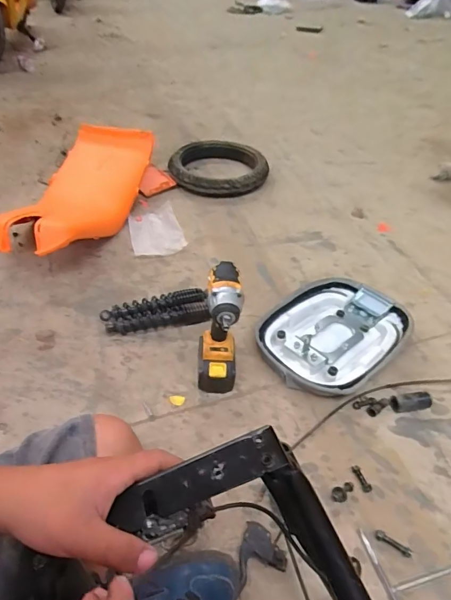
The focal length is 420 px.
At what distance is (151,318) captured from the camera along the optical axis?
1.006 metres

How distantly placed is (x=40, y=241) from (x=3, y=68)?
180.1cm

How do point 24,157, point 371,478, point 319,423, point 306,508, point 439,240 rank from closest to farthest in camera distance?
point 306,508, point 371,478, point 319,423, point 439,240, point 24,157

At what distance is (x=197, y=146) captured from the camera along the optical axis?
66.50 inches

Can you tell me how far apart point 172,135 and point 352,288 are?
49.84 inches

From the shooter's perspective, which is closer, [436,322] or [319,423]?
[319,423]

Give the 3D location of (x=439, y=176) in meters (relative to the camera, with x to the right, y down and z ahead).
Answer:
(0.783, -0.451, 1.704)

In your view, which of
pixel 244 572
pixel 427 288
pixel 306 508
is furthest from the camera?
pixel 427 288

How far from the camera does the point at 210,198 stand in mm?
1507

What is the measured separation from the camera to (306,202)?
153.8cm

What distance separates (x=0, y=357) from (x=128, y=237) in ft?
1.815

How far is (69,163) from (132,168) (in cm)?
23.7

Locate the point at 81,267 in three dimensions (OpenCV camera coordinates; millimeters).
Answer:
(-421, -92, 1174)

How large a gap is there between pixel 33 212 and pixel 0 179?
1.682 feet

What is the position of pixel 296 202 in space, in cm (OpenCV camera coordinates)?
(23.7, -33.4, 152.9)

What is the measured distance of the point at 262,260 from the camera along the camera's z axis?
4.066 feet

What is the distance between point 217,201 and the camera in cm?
149.5

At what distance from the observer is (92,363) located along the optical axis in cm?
92.1

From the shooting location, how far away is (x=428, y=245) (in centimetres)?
137.5

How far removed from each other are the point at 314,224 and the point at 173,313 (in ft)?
2.175

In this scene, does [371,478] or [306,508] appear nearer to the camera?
[306,508]

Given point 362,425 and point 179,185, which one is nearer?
point 362,425

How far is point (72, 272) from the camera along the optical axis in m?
1.157
